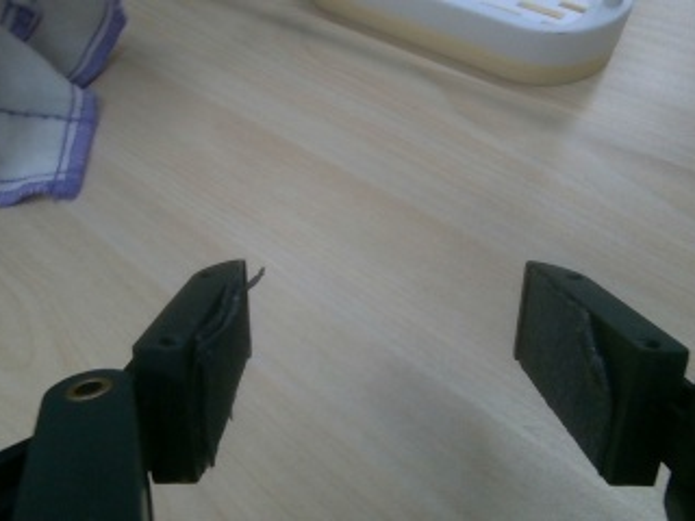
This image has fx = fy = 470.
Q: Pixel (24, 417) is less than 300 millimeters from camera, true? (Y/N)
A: Y
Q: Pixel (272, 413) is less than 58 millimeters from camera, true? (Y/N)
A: N
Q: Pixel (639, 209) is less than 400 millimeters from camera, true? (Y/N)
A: Y
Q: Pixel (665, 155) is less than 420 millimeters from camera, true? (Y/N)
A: Y
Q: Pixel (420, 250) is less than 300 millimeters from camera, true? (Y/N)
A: Y
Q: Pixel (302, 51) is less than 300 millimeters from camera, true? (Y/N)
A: Y
